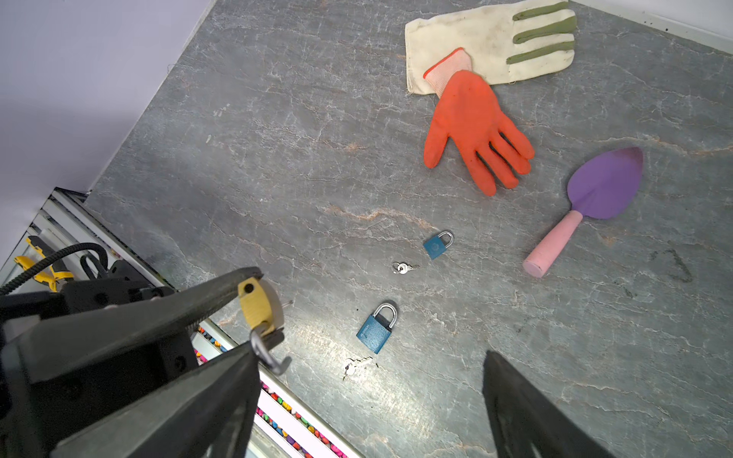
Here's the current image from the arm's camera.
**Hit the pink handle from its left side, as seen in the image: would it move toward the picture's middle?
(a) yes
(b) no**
b

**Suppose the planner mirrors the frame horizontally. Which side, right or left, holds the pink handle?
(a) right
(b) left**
b

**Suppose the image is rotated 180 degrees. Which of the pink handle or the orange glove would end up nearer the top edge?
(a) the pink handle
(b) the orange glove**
a

